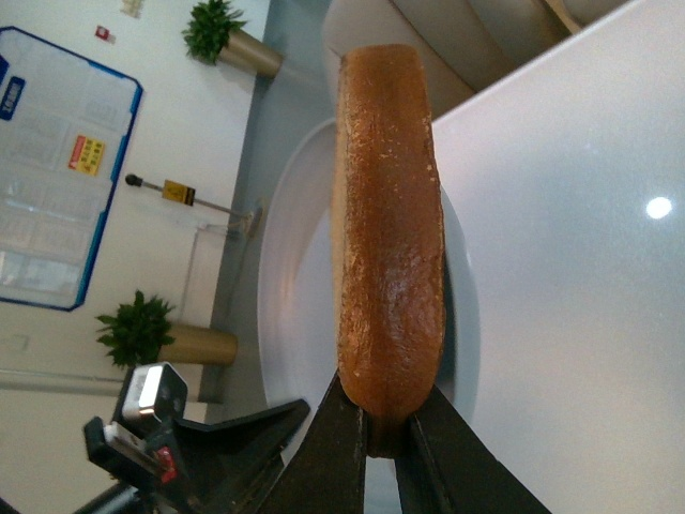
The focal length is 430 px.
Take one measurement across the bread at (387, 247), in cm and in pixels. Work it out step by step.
Actual size ~ 9.1 cm
Edge pixels: (379, 46), (396, 454)
Apparent size = sqrt((396 - 379)**2 + (454 - 46)**2) = 408 px
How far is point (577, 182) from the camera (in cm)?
49.2
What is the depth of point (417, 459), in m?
0.072
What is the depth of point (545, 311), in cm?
48.5
